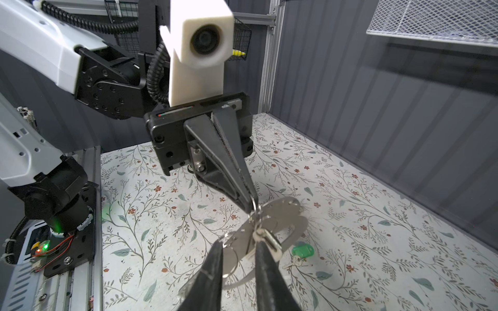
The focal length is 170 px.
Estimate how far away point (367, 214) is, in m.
0.441
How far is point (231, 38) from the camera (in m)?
0.114
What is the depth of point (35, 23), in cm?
17.9
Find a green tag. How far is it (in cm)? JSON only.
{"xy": [302, 252], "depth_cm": 35.9}
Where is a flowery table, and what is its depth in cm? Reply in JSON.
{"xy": [377, 236], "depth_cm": 39.7}
